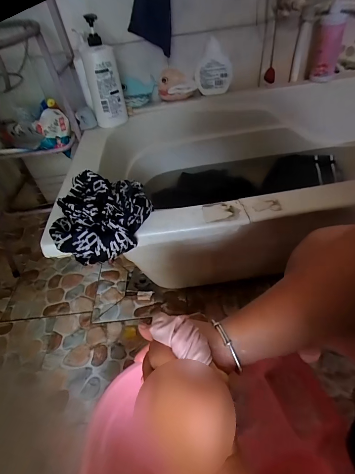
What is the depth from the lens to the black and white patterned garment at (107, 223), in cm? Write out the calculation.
Edges: (123, 180), (85, 265)
Actual span across the line of sight ≈ 17.3 cm
Span in pixels = sqrt((123 - 85)^2 + (265 - 180)^2) = 93 px
Focal length ≈ 280 px
Depth = focal length * actual span / span in pixels = 280 * 17.3 / 93 = 52.1 cm
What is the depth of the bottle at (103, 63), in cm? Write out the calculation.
Edges: (87, 14), (115, 126)
Actual span across the line of sight ≈ 34.2 cm
Span in pixels = sqrt((115 - 87)^2 + (126 - 14)^2) = 115 px
Depth = focal length * actual span / span in pixels = 280 * 34.2 / 115 = 83.3 cm
